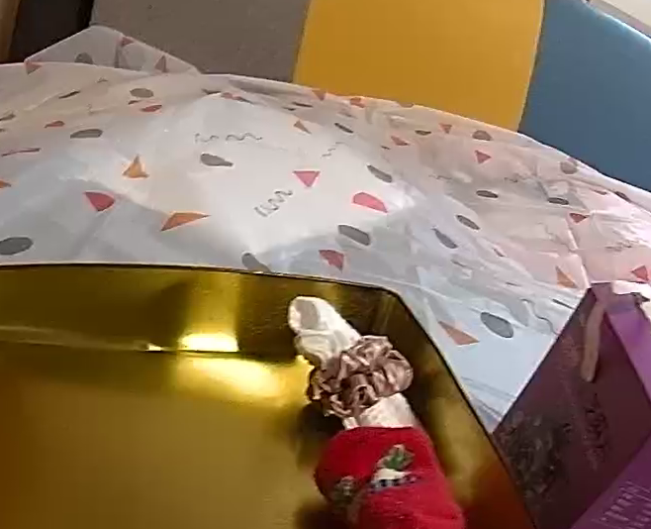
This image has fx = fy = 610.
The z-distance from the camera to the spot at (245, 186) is 535 mm.
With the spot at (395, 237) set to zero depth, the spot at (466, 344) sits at -134 mm.
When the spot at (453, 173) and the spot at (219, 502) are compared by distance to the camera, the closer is the spot at (219, 502).
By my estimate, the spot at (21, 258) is 387 mm from the camera.
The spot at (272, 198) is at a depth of 541 mm.
